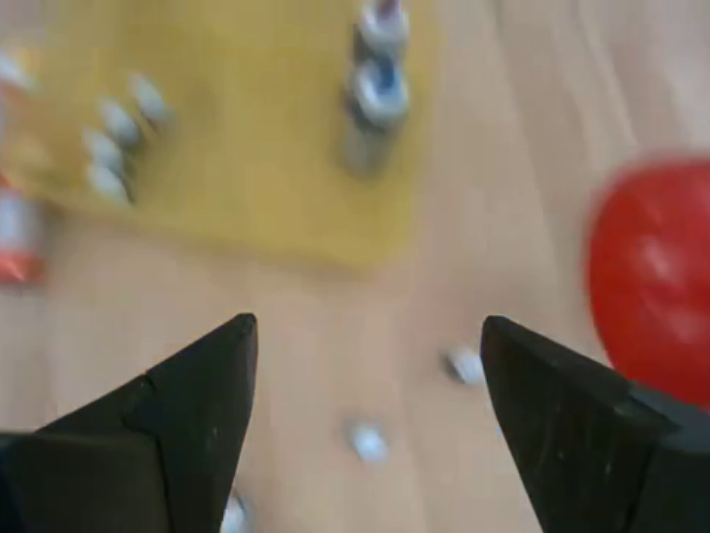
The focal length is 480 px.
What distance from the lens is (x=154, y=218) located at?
0.345 metres

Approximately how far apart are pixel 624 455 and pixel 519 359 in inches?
1.08

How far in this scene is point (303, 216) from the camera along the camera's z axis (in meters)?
0.359

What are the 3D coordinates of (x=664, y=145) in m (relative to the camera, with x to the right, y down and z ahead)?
(0.256, -0.100, 0.409)

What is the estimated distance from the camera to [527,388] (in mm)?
89

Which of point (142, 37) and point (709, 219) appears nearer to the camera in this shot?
point (709, 219)

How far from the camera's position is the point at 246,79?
37.5 cm

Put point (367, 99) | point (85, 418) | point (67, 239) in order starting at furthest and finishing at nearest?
point (67, 239) → point (367, 99) → point (85, 418)

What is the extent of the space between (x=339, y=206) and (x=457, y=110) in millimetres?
129

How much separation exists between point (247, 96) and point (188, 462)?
0.352 m

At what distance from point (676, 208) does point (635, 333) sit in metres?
0.051

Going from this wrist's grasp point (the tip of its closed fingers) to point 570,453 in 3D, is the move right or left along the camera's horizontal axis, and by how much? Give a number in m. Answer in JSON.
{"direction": "right", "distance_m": 0.030}

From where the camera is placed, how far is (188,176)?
0.354 metres

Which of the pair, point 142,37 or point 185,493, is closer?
point 185,493

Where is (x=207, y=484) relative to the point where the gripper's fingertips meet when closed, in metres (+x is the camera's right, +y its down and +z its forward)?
(-0.027, 0.016, -0.036)

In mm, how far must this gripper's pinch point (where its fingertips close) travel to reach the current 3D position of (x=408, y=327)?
246

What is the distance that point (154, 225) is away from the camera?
34.4cm

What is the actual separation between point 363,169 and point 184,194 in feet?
0.443

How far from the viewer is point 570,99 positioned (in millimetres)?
408

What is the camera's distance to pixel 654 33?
1.416 ft

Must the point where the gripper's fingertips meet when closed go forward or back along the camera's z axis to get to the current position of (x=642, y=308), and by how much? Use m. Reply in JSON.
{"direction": "forward", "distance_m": 0.079}

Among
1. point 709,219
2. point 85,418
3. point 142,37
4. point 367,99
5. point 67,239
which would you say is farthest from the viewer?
point 142,37

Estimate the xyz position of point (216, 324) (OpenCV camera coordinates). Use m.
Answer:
(-0.098, 0.041, 0.335)

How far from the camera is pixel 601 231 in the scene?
0.672 ft

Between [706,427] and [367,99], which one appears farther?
[367,99]

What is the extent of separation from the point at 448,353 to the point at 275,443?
137 mm

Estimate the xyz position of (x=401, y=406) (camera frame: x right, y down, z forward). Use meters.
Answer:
(0.032, 0.098, 0.339)
